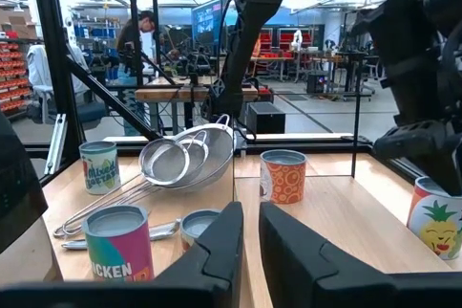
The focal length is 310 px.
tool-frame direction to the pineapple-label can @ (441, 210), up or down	Down
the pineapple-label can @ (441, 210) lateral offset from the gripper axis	Right: 248 millimeters
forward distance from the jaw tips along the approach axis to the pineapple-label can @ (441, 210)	230 millimeters
